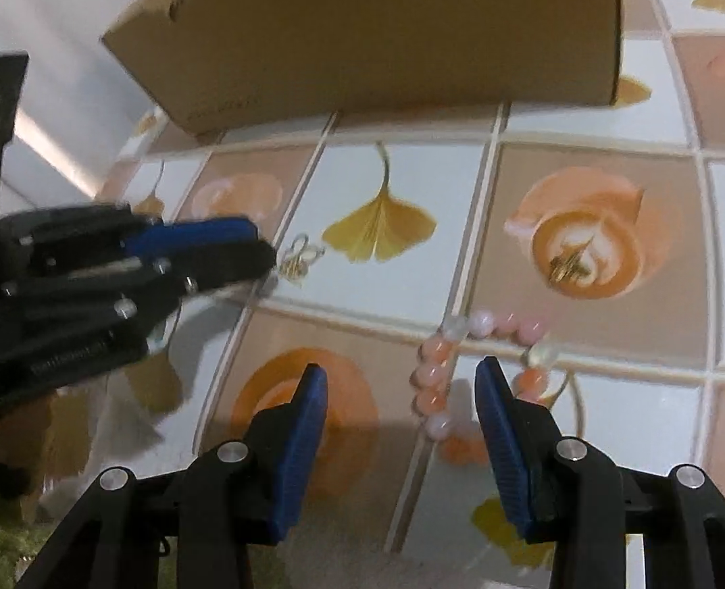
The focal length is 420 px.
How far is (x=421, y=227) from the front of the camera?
17.5 centimetres

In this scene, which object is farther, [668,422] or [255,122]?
[255,122]

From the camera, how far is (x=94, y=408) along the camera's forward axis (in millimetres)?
214

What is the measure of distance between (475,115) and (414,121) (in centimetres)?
3.3

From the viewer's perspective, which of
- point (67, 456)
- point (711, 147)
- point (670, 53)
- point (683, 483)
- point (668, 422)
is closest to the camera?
point (683, 483)

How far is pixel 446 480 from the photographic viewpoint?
0.13m

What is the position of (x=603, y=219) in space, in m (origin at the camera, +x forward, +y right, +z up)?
(0.142, 0.095, 0.029)

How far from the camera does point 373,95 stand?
0.21 m

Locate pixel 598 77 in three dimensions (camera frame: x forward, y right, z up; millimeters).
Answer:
(147, 106, 98)

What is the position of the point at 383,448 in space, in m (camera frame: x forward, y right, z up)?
(0.142, 0.007, -0.056)

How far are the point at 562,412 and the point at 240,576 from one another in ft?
0.36

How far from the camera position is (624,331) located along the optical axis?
12.4cm

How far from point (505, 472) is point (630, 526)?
3.2cm

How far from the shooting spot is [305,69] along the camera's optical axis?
20.0 centimetres

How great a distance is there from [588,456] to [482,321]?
0.08 m

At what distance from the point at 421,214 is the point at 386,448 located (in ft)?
0.32

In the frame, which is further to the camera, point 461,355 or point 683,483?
point 461,355

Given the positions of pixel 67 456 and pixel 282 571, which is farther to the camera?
pixel 67 456

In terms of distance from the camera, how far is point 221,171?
0.831ft

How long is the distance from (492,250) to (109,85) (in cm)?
148.7

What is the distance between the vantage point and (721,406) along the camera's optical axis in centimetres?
9.6

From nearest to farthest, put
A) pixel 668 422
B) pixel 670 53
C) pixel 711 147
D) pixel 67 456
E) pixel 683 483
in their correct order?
pixel 683 483, pixel 668 422, pixel 711 147, pixel 670 53, pixel 67 456

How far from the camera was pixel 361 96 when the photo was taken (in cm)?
21.1
